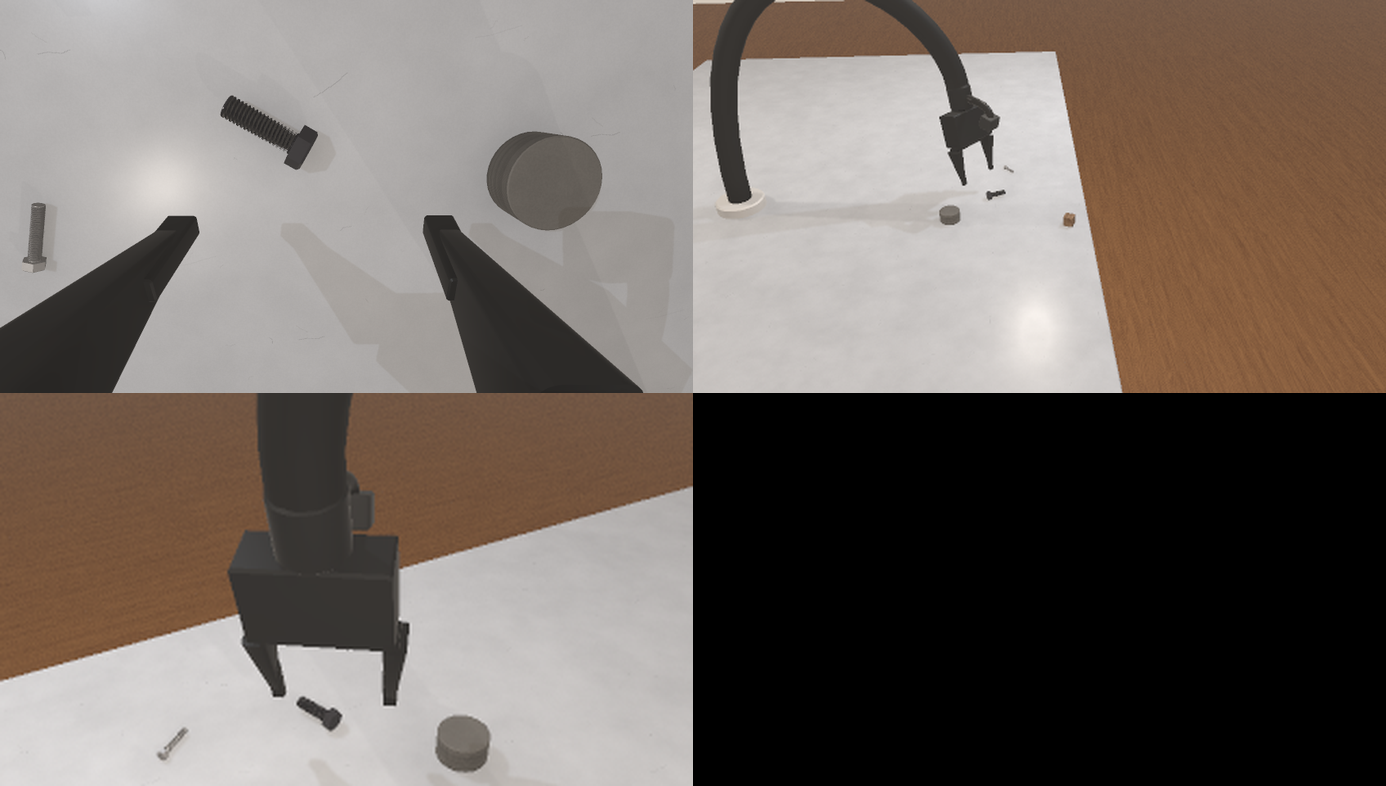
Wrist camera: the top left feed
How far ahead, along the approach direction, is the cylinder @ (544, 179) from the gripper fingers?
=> Something like 3.1 cm.
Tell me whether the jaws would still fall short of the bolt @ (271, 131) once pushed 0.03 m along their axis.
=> yes
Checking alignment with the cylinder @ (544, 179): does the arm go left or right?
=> Right, that's it.
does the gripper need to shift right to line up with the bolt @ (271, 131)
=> no
